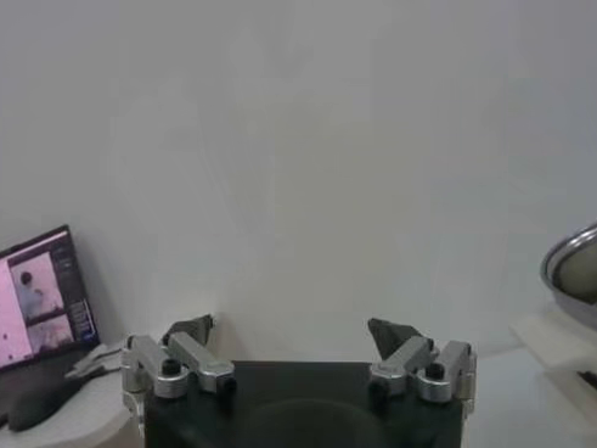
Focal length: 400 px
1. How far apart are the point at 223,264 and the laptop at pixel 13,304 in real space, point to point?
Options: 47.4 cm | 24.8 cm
47.4 cm
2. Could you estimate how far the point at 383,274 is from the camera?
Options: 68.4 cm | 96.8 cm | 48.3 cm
68.4 cm
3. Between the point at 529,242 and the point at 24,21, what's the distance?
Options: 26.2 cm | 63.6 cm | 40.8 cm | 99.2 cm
99.2 cm
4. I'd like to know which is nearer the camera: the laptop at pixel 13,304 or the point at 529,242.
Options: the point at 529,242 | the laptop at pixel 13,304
the point at 529,242
